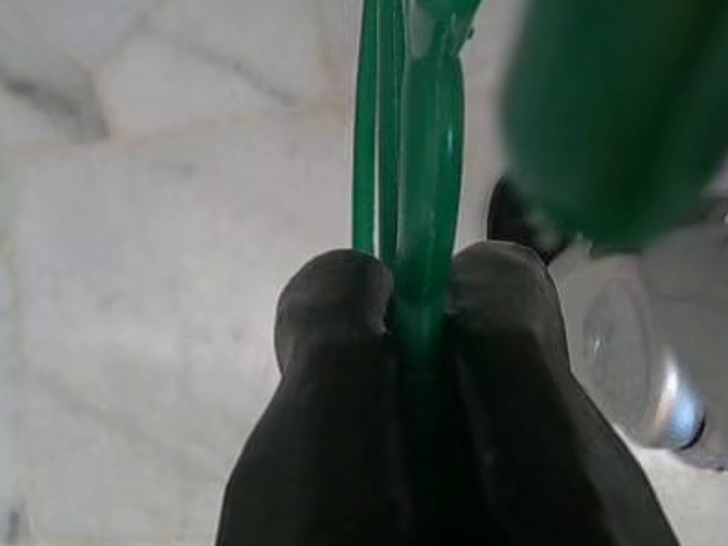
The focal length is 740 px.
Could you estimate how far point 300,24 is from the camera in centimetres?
60.0

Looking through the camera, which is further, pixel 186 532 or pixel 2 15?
pixel 186 532

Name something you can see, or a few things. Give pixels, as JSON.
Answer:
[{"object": "green hanger", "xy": [420, 83]}]

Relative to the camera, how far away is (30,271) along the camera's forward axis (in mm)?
656

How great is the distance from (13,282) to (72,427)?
144 mm

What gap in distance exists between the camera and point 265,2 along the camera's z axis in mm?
597

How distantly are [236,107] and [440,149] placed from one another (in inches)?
22.35

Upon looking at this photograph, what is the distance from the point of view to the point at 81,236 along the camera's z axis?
64.8cm

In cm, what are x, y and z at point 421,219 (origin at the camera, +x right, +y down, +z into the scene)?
(0.6, -0.6, 8.0)

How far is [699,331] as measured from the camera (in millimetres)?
270

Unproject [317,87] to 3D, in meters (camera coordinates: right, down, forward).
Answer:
(-0.038, -0.154, 0.611)

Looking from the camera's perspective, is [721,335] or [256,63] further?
[256,63]

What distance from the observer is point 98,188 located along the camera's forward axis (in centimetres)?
63.9

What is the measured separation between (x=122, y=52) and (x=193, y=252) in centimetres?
18.0

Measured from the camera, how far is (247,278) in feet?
2.135

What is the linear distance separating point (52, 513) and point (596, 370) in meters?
0.577

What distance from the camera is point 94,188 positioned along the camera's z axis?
25.17 inches

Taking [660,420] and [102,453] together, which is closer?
[660,420]
